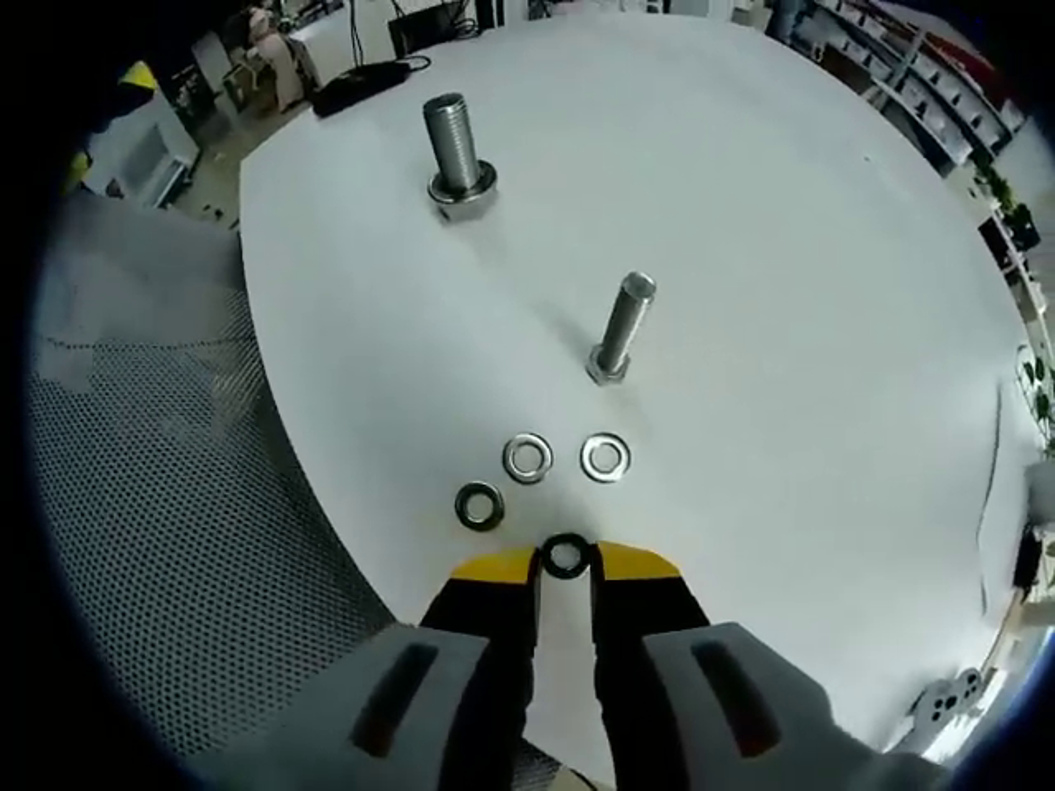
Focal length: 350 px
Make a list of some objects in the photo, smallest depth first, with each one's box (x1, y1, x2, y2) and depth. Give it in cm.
- silver metal bolt: [587, 272, 656, 386], 12.6 cm
- silver metal bolt: [424, 92, 496, 219], 14.4 cm

